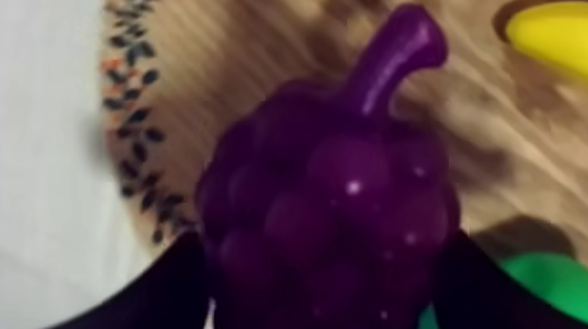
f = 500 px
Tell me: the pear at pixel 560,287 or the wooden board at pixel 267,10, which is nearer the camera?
the pear
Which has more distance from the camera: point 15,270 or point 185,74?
point 15,270
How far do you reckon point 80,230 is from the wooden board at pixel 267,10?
13.1 cm
